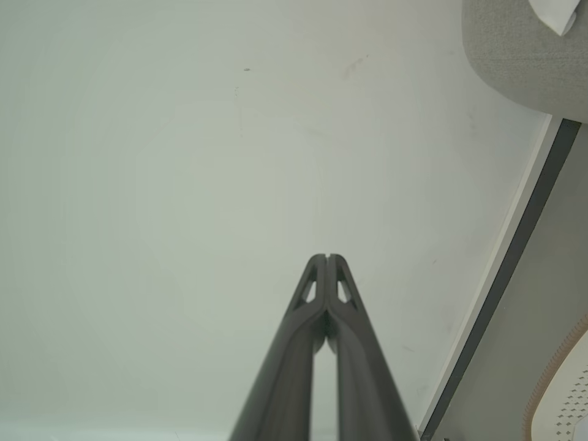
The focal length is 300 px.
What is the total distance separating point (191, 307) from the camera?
2.325 feet

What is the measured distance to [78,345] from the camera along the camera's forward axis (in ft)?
2.522

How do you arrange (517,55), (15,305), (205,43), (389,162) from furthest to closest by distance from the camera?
(15,305) → (389,162) → (205,43) → (517,55)

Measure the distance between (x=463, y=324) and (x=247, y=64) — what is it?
29.67 inches

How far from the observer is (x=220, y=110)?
1.717 feet

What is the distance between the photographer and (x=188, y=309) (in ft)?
2.336

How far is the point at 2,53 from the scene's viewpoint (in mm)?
494

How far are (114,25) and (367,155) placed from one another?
0.433 metres

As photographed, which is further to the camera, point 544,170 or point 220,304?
point 220,304

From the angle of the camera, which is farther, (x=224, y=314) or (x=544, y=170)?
(x=224, y=314)

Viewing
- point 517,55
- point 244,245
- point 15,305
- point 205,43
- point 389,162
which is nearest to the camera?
point 517,55

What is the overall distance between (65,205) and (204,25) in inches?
16.40

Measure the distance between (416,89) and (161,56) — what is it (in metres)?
0.405

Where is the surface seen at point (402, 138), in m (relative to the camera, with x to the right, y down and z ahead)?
(0.191, -0.147, 0.525)

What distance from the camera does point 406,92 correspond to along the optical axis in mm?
493

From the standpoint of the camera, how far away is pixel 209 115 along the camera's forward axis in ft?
1.731

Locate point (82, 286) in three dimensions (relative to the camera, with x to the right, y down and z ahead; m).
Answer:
(-0.460, 0.145, 0.687)

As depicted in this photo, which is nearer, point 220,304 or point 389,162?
point 389,162

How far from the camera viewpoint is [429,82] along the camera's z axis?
19.09 inches

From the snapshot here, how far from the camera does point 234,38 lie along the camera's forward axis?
0.478m

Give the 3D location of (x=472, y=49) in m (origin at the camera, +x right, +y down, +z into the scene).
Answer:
(0.197, -0.191, 0.319)

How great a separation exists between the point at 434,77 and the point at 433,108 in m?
0.047

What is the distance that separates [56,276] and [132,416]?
52.4 centimetres
